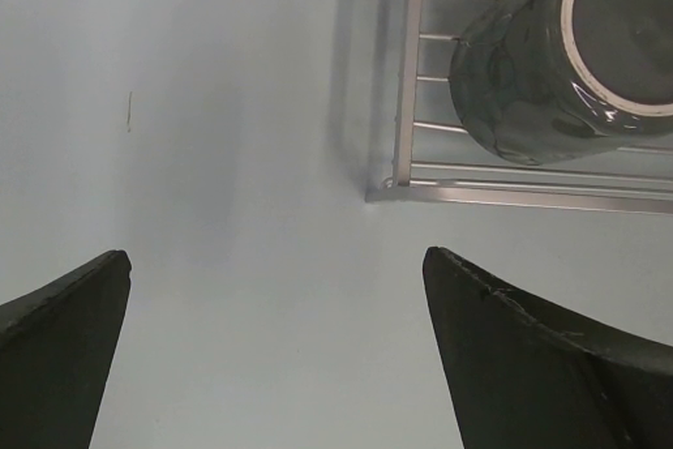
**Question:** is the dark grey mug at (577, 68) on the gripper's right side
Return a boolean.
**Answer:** true

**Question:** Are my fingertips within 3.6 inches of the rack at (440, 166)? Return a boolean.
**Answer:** false

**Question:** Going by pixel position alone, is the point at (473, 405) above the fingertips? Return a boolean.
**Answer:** false

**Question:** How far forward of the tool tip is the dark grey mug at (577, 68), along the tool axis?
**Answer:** 0.074 meters

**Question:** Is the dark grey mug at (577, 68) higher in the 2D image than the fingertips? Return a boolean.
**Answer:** true

